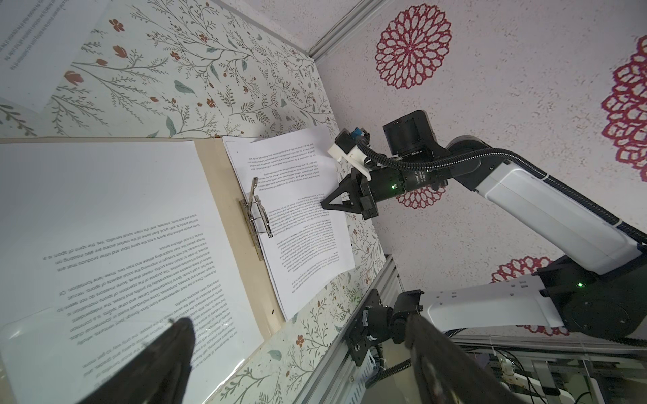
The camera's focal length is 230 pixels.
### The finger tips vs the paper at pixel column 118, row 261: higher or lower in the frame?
Lower.

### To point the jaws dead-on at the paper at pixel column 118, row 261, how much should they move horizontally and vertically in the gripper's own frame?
19.4 centimeters to the left; 7.3 centimeters down.

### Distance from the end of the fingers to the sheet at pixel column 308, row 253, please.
37.9 centimeters.

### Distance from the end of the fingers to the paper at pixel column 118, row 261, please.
24.3 centimeters.

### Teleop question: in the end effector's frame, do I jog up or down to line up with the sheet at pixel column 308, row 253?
Down.

